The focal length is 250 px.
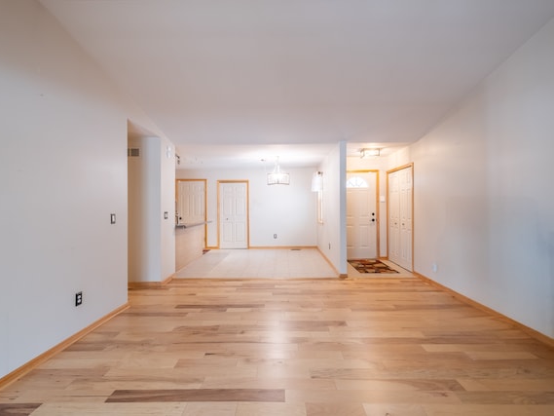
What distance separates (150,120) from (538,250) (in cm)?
482

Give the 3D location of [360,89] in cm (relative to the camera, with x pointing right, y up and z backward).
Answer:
(103, 146, -309)

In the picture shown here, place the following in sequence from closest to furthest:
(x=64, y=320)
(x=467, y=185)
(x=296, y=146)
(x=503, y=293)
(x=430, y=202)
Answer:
(x=64, y=320)
(x=503, y=293)
(x=467, y=185)
(x=430, y=202)
(x=296, y=146)

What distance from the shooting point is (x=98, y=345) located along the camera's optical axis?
7.35 feet

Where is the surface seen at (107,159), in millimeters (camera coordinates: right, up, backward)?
(-1919, 552, -2798)

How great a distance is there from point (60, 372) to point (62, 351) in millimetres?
370

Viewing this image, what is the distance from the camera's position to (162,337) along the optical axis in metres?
2.36

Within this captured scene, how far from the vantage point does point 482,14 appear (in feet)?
7.21

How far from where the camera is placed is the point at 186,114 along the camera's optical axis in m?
3.56

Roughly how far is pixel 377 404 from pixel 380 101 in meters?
3.27

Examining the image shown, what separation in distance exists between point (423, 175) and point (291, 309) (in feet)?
10.5

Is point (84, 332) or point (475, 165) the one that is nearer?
point (84, 332)

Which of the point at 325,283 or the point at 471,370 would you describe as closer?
the point at 471,370

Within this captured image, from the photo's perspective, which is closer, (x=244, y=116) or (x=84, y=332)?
(x=84, y=332)

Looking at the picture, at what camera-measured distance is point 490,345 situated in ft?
7.33

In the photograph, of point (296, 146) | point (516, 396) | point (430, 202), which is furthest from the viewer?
point (296, 146)

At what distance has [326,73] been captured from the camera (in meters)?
2.84

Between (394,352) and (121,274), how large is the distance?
3.10 m

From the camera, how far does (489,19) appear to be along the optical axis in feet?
7.36

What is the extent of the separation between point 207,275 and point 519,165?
15.1 ft

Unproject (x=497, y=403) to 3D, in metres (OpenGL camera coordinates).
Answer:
(1.36, -1.21, -1.56)

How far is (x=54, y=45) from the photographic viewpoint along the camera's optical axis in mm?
2157

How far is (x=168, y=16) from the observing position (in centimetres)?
218
